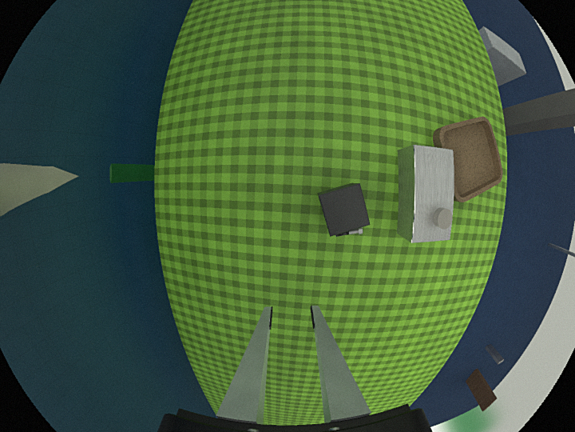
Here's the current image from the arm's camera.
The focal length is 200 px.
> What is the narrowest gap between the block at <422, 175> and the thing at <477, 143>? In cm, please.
0.5
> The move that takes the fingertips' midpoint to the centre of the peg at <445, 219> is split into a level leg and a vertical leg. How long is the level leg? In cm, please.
17.9
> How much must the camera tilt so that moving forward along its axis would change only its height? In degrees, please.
12
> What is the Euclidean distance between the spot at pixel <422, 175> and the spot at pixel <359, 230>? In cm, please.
10.1
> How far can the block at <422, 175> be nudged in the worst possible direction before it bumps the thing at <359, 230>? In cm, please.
5.1
